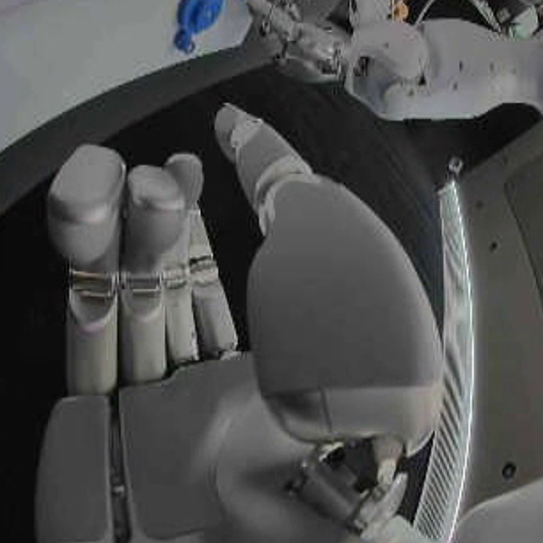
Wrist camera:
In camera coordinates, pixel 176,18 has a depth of 174mm.
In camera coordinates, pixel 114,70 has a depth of 163mm.
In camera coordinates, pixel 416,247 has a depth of 1486mm.
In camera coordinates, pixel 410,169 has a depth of 1867mm.
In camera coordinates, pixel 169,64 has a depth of 227mm.
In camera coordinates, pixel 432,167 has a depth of 2249mm.
